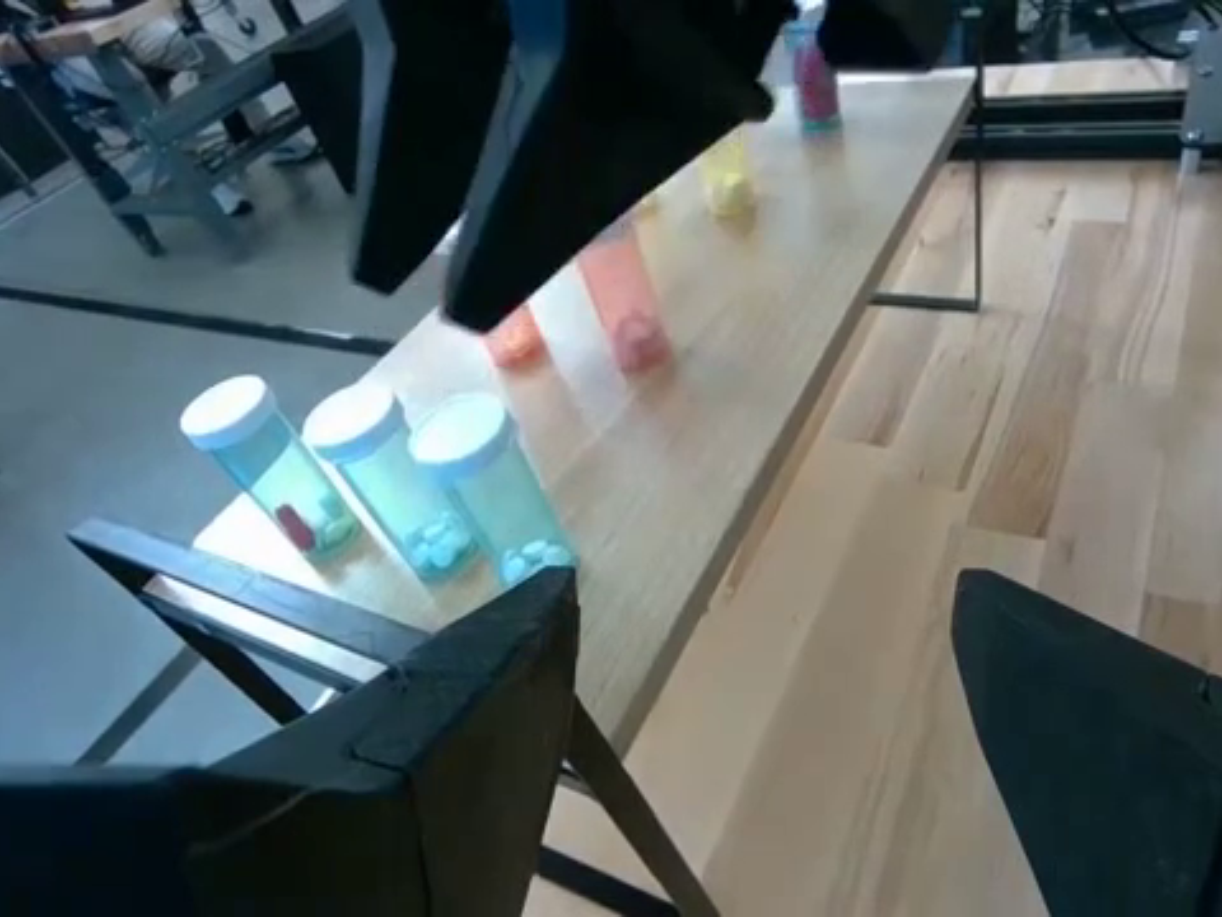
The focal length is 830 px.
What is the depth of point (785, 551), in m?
0.421
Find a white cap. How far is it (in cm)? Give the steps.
Location: (225, 416)
Edge pixels: (190, 439), (266, 388)
Apparent size = √((266 - 190)² + (439 - 388)²) = 92 px
Real size ≈ 2.5 cm
Depth = focal length · real size / apparent size = 830 · 2.5 / 92 = 22.6 cm
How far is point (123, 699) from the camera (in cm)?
165.9
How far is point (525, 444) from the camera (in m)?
0.297
